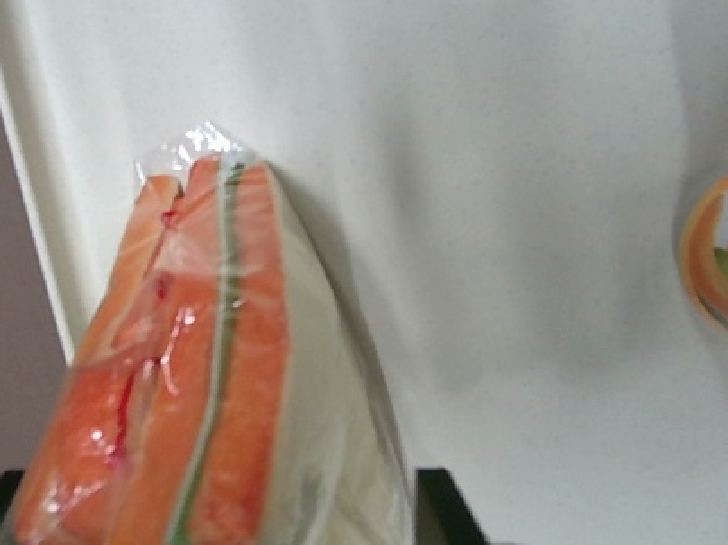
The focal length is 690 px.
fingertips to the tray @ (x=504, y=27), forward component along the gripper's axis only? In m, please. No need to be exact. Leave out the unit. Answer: 0.03
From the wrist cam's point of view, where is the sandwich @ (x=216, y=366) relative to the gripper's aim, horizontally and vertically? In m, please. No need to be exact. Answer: 0.00 left, then 0.03 up
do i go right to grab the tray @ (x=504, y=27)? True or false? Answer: true
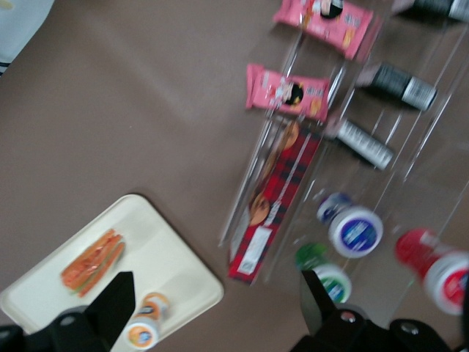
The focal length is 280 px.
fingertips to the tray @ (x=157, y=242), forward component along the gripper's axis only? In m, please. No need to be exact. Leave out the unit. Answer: 0.35
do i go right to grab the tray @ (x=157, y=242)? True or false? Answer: false
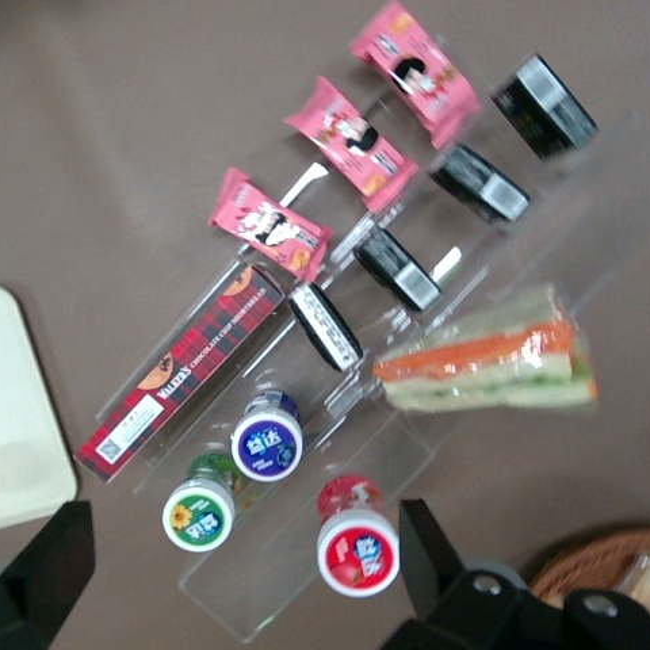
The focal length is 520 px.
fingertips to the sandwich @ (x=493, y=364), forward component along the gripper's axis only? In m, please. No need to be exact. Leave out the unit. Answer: 0.18
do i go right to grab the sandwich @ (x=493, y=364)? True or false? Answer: true
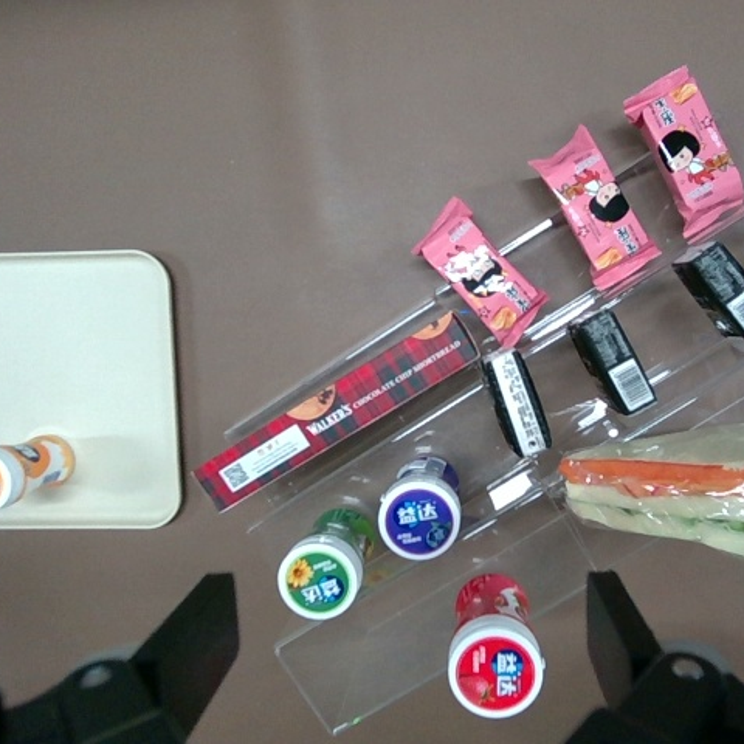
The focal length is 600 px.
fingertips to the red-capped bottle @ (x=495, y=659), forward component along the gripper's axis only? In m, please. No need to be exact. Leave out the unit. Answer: 0.17
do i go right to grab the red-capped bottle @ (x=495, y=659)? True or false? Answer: true
